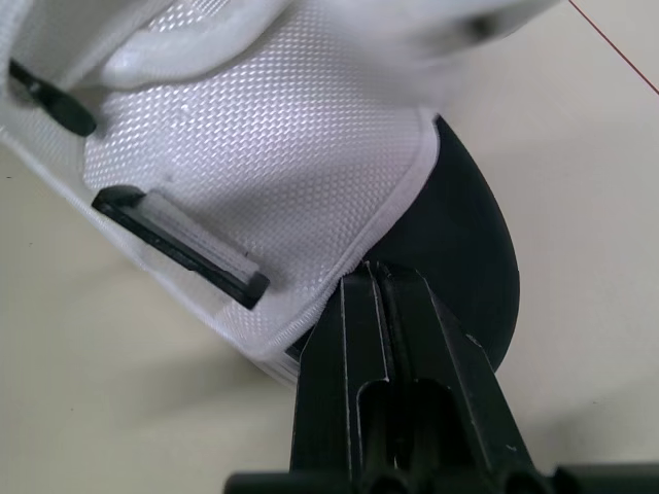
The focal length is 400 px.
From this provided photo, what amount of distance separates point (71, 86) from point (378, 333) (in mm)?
72

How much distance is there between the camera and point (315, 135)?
8.5cm

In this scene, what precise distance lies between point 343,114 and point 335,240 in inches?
1.08

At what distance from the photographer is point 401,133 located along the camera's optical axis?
9.4cm

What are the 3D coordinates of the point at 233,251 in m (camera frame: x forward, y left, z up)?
(0.084, 0.020, -0.001)

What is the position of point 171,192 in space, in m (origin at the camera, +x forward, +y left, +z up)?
(0.082, 0.033, 0.011)

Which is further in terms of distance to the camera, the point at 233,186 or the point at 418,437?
the point at 233,186

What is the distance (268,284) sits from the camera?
0.082m

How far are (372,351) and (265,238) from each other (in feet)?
0.116

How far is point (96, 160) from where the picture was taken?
86mm

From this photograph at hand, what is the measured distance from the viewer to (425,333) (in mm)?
66

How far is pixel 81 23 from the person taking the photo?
68 millimetres

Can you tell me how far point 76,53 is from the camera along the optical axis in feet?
0.231

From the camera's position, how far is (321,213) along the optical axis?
87mm

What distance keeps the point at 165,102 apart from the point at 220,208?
0.024 meters

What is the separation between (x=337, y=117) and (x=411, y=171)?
0.022 m

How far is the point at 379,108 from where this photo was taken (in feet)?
0.303

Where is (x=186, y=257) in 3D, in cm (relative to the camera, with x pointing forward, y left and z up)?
(7.3, 2.6, -0.2)

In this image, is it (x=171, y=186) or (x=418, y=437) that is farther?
(x=171, y=186)
